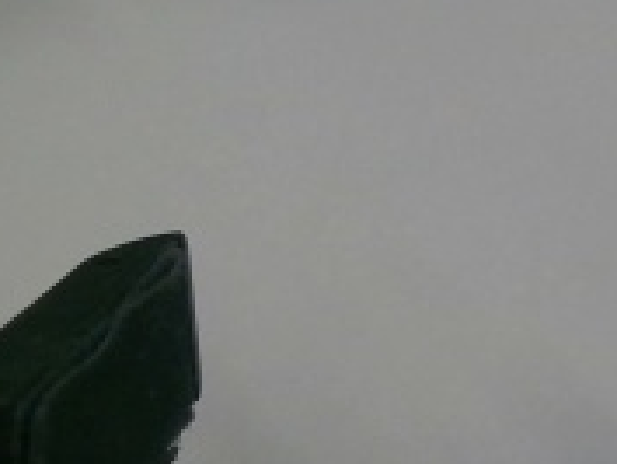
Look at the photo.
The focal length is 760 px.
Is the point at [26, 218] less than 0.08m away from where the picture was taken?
Nope

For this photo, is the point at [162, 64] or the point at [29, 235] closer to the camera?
Between the point at [162, 64] and the point at [29, 235], the lens is nearest to the point at [29, 235].

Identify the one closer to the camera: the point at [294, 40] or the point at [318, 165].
When the point at [294, 40] and the point at [318, 165] are compared by distance to the camera, the closer is the point at [318, 165].

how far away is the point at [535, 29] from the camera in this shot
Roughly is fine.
The camera is separated from the point at [535, 29] by 0.30m.

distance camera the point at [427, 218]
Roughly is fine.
The camera sees the point at [427, 218] at a depth of 0.21m.

